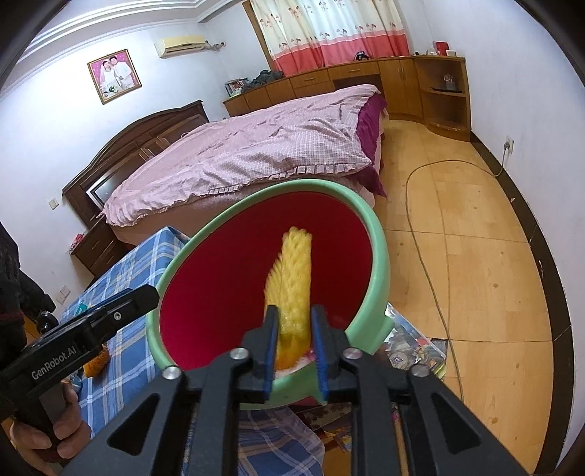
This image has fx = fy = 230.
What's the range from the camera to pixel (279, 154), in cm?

Seen from the camera, pixel (279, 154) lies at a depth of 58.7 cm.

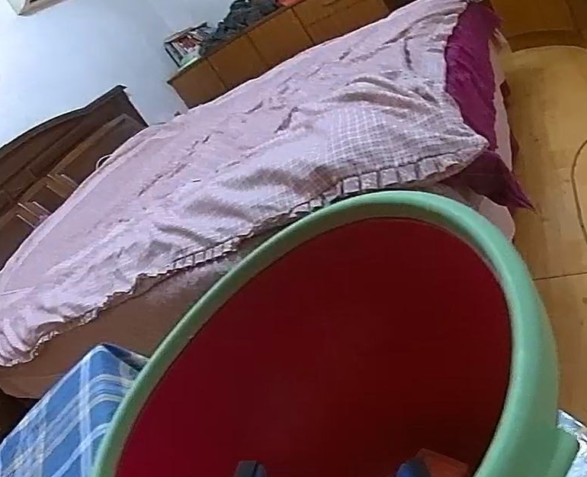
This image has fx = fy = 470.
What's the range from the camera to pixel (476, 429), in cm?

Seen from the camera, pixel (476, 429) lies at a depth of 30.6 cm.

